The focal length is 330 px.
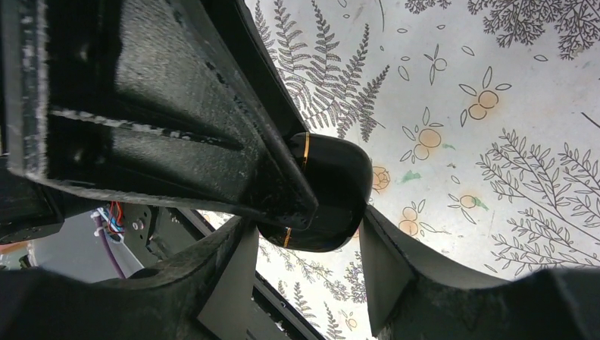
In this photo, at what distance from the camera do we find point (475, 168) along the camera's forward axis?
0.181 m

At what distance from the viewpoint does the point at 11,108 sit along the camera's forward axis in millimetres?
84

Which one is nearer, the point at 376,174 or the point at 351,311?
the point at 376,174

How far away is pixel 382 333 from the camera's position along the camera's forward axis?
0.094 meters

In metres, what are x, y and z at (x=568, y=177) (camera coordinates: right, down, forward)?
(0.133, 0.004, 0.157)

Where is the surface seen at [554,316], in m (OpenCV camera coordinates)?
(0.025, 0.015, 0.031)

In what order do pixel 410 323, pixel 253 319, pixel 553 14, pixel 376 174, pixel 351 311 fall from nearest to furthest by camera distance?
pixel 410 323 → pixel 553 14 → pixel 376 174 → pixel 351 311 → pixel 253 319

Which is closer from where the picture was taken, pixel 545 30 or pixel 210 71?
pixel 210 71

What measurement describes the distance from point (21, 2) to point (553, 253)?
233 mm

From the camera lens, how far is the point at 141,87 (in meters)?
0.093

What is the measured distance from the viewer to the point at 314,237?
0.128 meters

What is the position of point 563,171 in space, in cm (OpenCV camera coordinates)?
(13.1, 0.1, 15.7)

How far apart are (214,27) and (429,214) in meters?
0.168

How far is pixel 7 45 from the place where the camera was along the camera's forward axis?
78mm

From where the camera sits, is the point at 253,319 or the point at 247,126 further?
the point at 253,319

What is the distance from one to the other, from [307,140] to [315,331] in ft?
0.752

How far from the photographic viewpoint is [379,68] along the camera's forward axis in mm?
198

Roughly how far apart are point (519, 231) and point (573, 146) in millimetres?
52

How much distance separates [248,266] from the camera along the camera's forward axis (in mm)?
116

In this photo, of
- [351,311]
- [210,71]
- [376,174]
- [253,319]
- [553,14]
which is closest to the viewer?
[210,71]

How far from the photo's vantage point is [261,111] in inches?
3.85

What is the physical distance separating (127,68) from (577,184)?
0.198 m

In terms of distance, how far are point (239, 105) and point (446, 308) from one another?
0.236 feet
